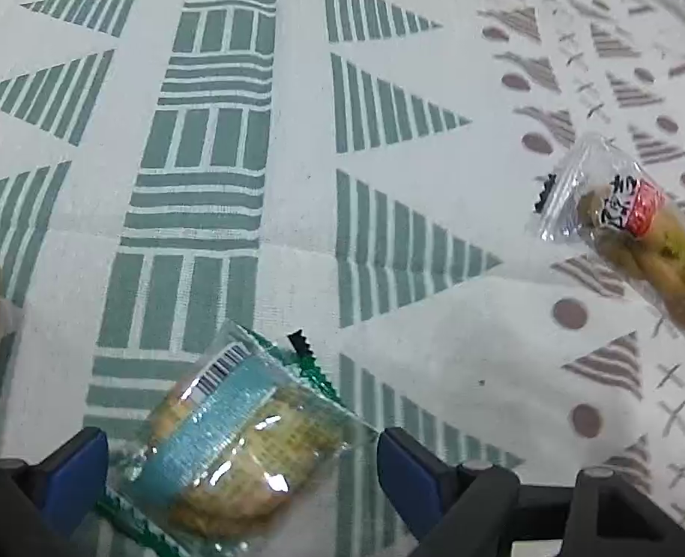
how far the surface at x=210, y=153 from the surface at x=151, y=58
A. 12 inches
B. 8 inches
C. 5 inches
D. 3 inches

D

Distance from the surface at x=84, y=205 to the surface at x=36, y=112?
A. 3 inches
B. 1 inch

A

For this photo, is the surface at x=219, y=477 or the surface at x=84, y=205 closer to the camera?
A. the surface at x=84, y=205
B. the surface at x=219, y=477

B

Compute the depth of the surface at x=151, y=58 in camera coordinates.
A. 10 inches
B. 18 inches

A

The surface at x=219, y=477 from the surface at x=545, y=81, distance?
A. 50 inches
B. 24 inches
C. 11 inches

C

Which of the two, the surface at x=210, y=153 or the surface at x=111, y=240, is further from the camera?
A. the surface at x=210, y=153
B. the surface at x=111, y=240

A

What distance separates the surface at x=36, y=112 from the camera?
A. 9 inches
B. 3 inches
C. 6 inches

A

